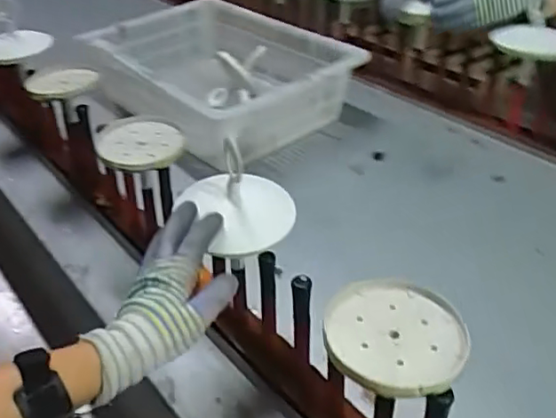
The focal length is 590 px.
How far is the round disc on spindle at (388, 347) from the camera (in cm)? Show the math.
Endpoints: (324, 339), (470, 339)
Actual span ≈ 11.9 cm
Span in the image = 470 - 324 = 146 px
Distance = focal length * actual span / span in the image = 590 * 11.9 / 146 = 48.1 cm
